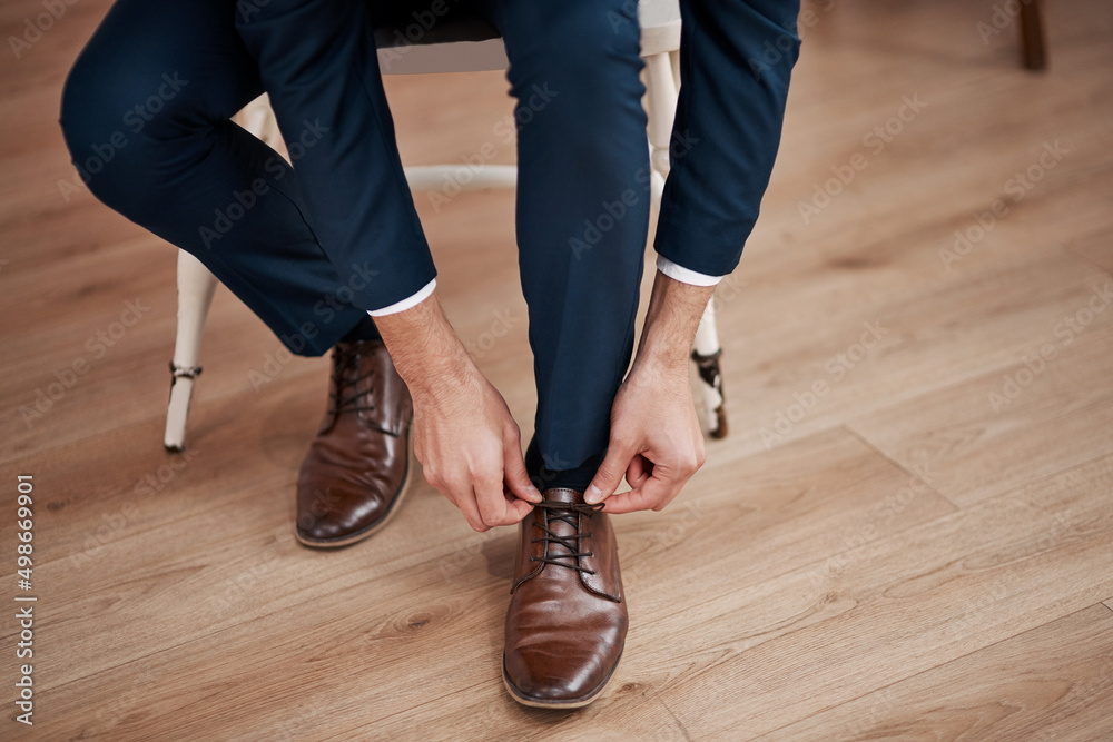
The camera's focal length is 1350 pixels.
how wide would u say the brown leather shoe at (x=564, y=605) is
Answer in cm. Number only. 9.8
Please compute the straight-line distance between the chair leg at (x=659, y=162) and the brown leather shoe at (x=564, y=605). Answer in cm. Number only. 45.0
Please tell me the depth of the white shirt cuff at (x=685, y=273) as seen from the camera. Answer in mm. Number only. 1116
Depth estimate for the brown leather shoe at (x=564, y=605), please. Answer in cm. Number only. 116.4
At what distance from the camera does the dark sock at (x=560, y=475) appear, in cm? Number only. 117.6
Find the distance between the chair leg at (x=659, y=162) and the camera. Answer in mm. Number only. 1329
